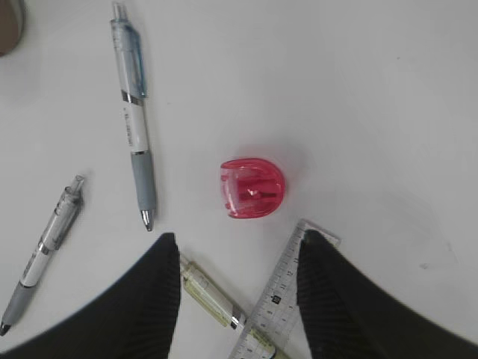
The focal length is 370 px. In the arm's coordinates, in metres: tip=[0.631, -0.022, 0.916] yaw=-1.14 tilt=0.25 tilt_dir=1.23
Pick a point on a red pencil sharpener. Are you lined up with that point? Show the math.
Red pencil sharpener: at (252, 182)
Where the gripper would land: (265, 163)
Offset right in the picture ≈ -0.008 m
Offset up in the picture ≈ -0.012 m
Picture right, in the arm's axes = (cos(yaw), sin(yaw)) = (cos(-1.14), sin(-1.14)) = (0.418, -0.909)
Picture up, in the arm's axes = (-sin(yaw), cos(yaw)) = (0.909, 0.418)
Move = offset right · picture right + offset up · picture up = -0.008 · (0.418, -0.909) + (-0.012) · (0.909, 0.418) = (-0.014, 0.002) m
Target = tip + move = (0.631, -0.022) + (-0.014, 0.002) = (0.617, -0.020) m
Distance to move = √((-0.014)² + 0.002²) = 0.014 m
Lined up (within 0.02 m)? 0.014 < 0.02, so yes
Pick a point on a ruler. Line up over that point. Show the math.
Ruler: at (271, 321)
Where the gripper would land: (265, 163)
Offset right in the picture ≈ 0.006 m
Offset up in the picture ≈ -0.114 m
Picture right, in the arm's axes = (cos(yaw), sin(yaw)) = (cos(-1.14), sin(-1.14)) = (0.418, -0.909)
Picture up, in the arm's axes = (-sin(yaw), cos(yaw)) = (0.909, 0.418)
Move = offset right · picture right + offset up · picture up = 0.006 · (0.418, -0.909) + (-0.114) · (0.909, 0.418) = (-0.101, -0.053) m
Target = tip + move = (0.631, -0.022) + (-0.101, -0.053) = (0.530, -0.075) m
Distance to move = √((-0.101)² + (-0.053)²) = 0.114 m
Lined up before moving (within 0.02 m)? 0.114 ≥ 0.02, so no
